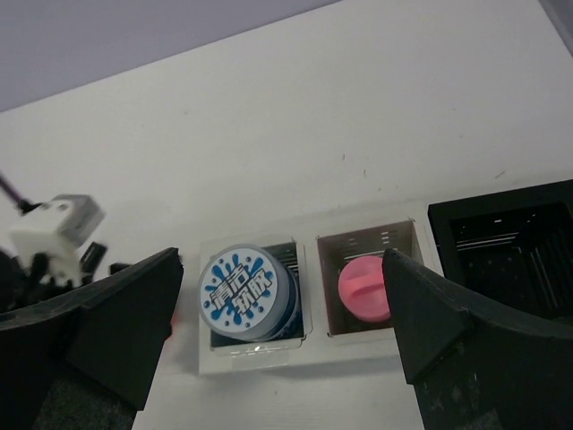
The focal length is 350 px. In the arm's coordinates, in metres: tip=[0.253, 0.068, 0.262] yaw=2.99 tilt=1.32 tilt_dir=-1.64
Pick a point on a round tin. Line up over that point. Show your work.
Round tin: at (246, 291)
Where the gripper would land: (341, 309)
Offset right in the image: about -0.055 m
Offset up in the image: about 0.006 m
Image right, in the arm's axes = (cos(yaw), sin(yaw)) = (cos(2.99), sin(2.99)) = (-0.989, 0.151)
Image up, in the arm's axes = (-sin(yaw), cos(yaw)) = (-0.151, -0.989)
Move = offset right * image right + offset up * image up = -0.055 * (-0.989, 0.151) + 0.006 * (-0.151, -0.989) = (0.053, -0.014) m
Target = tip + move = (0.253, 0.068) + (0.053, -0.014) = (0.306, 0.054) m
Length of the move = sqrt(0.053^2 + (-0.014)^2) = 0.055 m
Lined up before the move (within 0.02 m)? 0.055 >= 0.02, so no
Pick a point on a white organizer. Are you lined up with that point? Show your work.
White organizer: at (310, 287)
Where the gripper would land: (341, 309)
Offset right in the image: about -0.021 m
Offset up in the image: about 0.015 m
Image right, in the arm's axes = (cos(yaw), sin(yaw)) = (cos(2.99), sin(2.99)) = (-0.989, 0.151)
Image up, in the arm's axes = (-sin(yaw), cos(yaw)) = (-0.151, -0.989)
Move = offset right * image right + offset up * image up = -0.021 * (-0.989, 0.151) + 0.015 * (-0.151, -0.989) = (0.019, -0.018) m
Target = tip + move = (0.253, 0.068) + (0.019, -0.018) = (0.272, 0.050) m
Length of the move = sqrt(0.019^2 + (-0.018)^2) = 0.026 m
Lined up (within 0.02 m)? 0.026 >= 0.02, so no
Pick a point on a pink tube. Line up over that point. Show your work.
Pink tube: at (365, 288)
Where the gripper would land: (341, 309)
Offset right in the image: about 0.023 m
Offset up in the image: about 0.006 m
Image right, in the arm's axes = (cos(yaw), sin(yaw)) = (cos(2.99), sin(2.99)) = (-0.989, 0.151)
Image up, in the arm's axes = (-sin(yaw), cos(yaw)) = (-0.151, -0.989)
Move = offset right * image right + offset up * image up = 0.023 * (-0.989, 0.151) + 0.006 * (-0.151, -0.989) = (-0.024, -0.002) m
Target = tip + move = (0.253, 0.068) + (-0.024, -0.002) = (0.229, 0.066) m
Length of the move = sqrt((-0.024)^2 + (-0.002)^2) = 0.024 m
Lined up before the move (within 0.02 m)? 0.024 >= 0.02, so no
